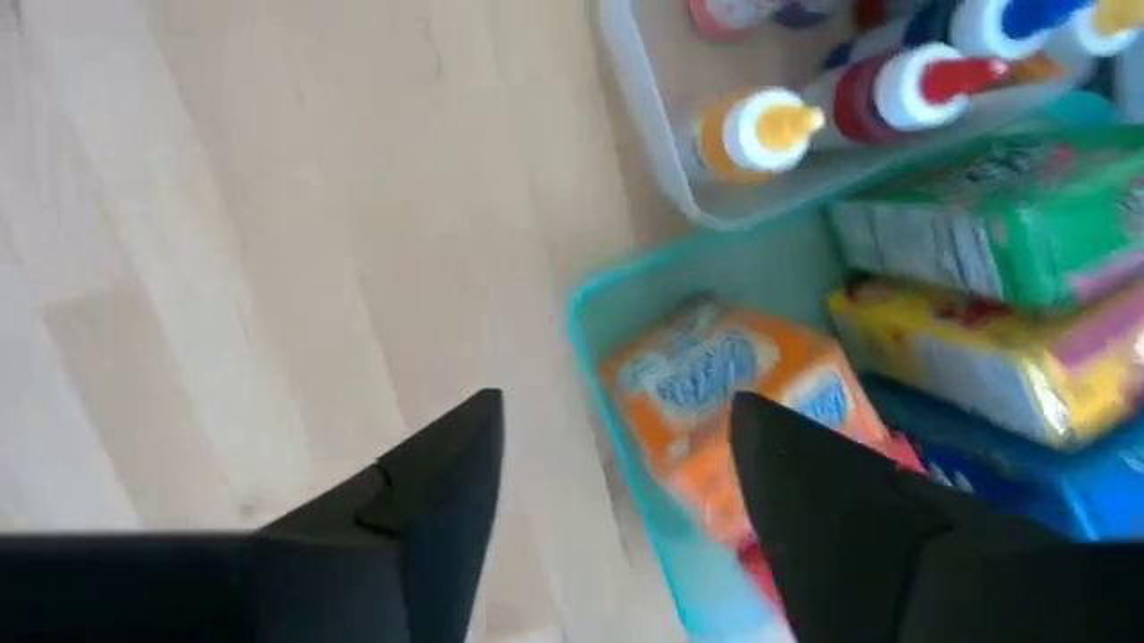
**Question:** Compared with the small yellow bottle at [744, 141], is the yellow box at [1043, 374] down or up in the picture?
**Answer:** down

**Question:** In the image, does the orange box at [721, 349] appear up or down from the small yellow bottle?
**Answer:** down

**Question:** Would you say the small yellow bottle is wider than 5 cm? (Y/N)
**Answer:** N

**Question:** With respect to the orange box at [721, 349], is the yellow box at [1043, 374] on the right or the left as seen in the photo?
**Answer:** right

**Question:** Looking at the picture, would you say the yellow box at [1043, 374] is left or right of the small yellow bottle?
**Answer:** right

